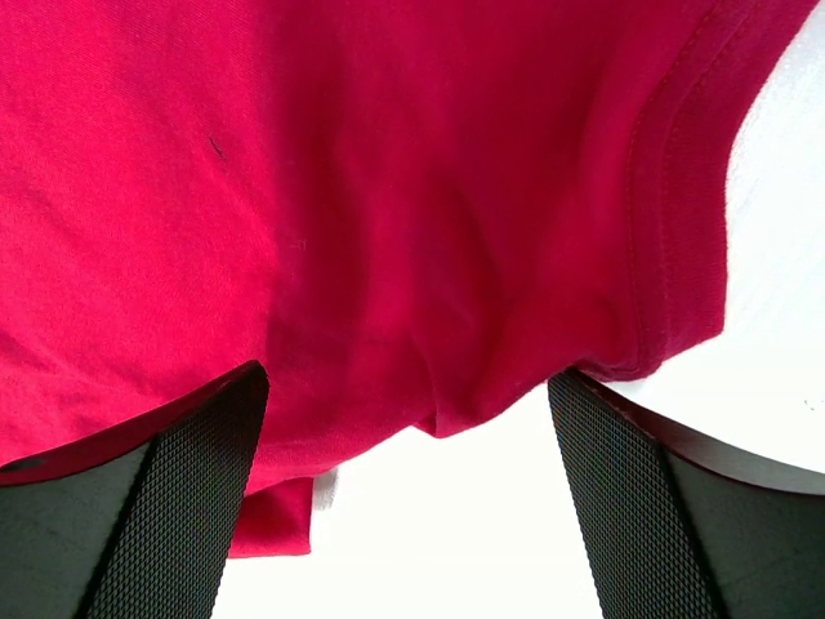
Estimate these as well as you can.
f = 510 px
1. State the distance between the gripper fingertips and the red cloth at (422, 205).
Roughly 0.049 metres
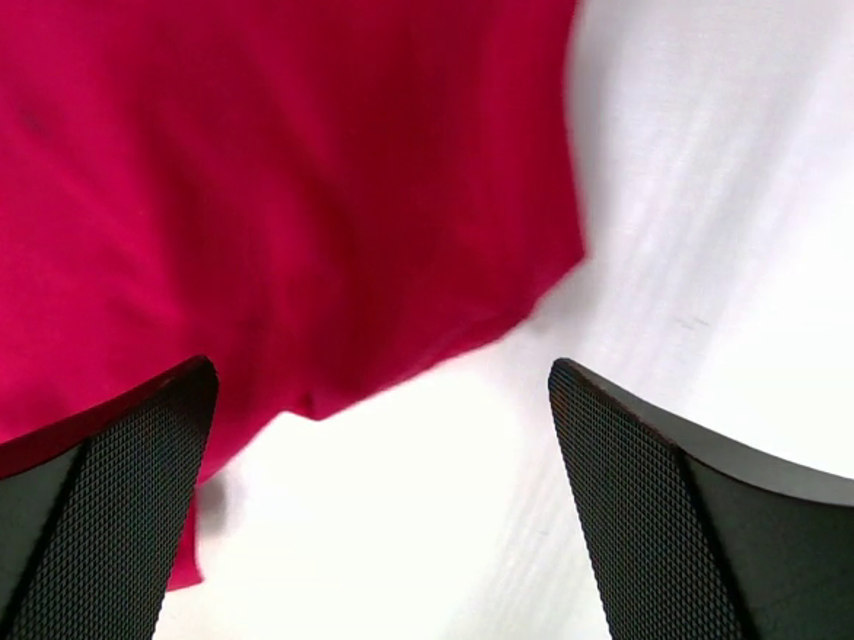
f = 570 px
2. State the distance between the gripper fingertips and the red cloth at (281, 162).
Roughly 0.057 metres
